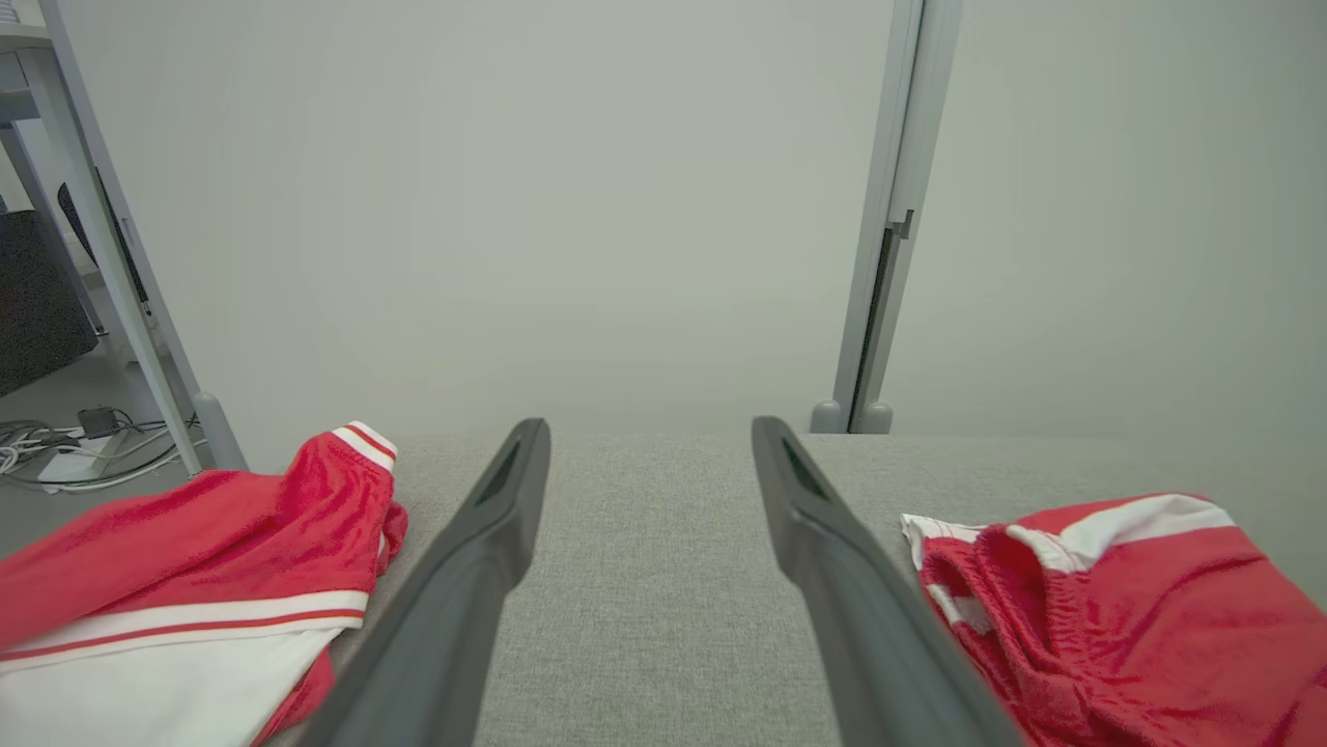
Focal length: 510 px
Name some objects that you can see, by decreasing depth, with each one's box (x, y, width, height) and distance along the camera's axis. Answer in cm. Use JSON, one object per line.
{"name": "white partition panel", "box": [59, 0, 833, 470], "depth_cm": 64.5}
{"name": "white partition panel", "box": [881, 0, 446, 448], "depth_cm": 61.4}
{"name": "red and white jacket", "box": [0, 422, 407, 324], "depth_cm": 22.3}
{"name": "red and white jacket", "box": [902, 494, 425, 253], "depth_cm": 19.6}

